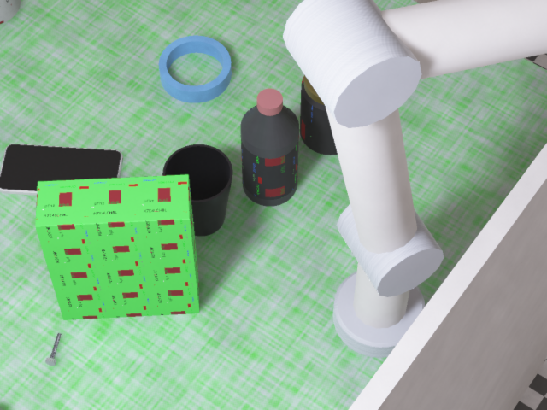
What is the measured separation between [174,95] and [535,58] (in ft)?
4.092

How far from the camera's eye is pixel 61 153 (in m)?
1.606

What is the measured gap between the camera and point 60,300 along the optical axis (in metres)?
1.443

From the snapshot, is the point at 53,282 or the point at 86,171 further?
the point at 86,171

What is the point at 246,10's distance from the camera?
5.732ft

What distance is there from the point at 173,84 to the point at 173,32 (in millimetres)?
114

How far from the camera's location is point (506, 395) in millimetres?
1997

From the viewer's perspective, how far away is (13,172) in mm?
1590

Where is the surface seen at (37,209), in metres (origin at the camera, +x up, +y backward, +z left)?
(-0.005, -1.318, 0.248)

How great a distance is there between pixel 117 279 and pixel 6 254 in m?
0.197

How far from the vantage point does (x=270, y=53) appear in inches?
67.16

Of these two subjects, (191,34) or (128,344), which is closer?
(128,344)

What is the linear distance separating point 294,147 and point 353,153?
0.382m

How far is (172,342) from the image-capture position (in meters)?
1.470

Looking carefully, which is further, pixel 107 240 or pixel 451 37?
pixel 107 240

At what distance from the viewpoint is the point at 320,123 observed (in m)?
1.555

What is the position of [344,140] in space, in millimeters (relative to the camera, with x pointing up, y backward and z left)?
(57, -1101, -62)

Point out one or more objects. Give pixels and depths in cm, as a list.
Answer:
- box (120,246): 135.0 cm
